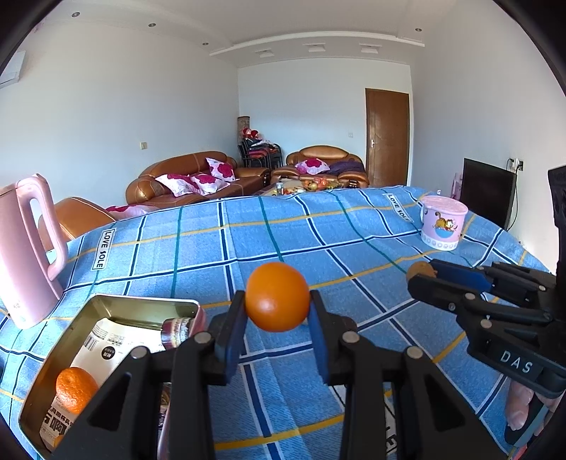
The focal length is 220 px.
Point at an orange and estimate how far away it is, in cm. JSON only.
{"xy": [278, 296], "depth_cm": 10.1}
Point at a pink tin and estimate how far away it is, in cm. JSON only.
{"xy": [443, 214], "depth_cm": 29.5}
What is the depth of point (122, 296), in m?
0.175
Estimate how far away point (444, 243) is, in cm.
31.2
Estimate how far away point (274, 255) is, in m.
0.315
